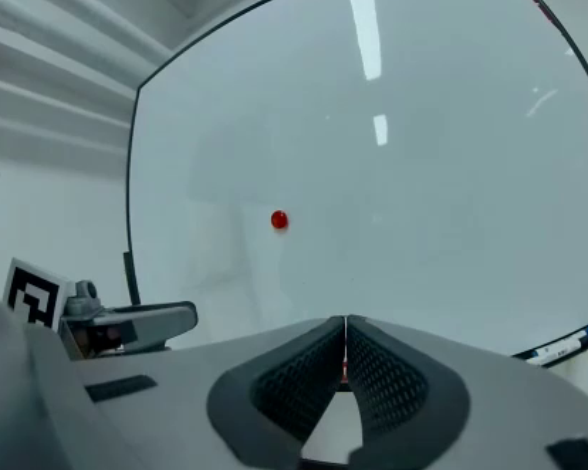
distance from camera to the surface at (185, 128) ... 19.3in.
z offset the surface at (240, 219) from the surface at (499, 155) ... 8.0in.
proximity winner the surface at (188, 181) vs the surface at (330, 296) ... The surface at (330, 296).
the surface at (262, 151) z distance from camera ... 15.2in.
the surface at (240, 219) ↔ the surface at (188, 181) distance ... 7.3in.
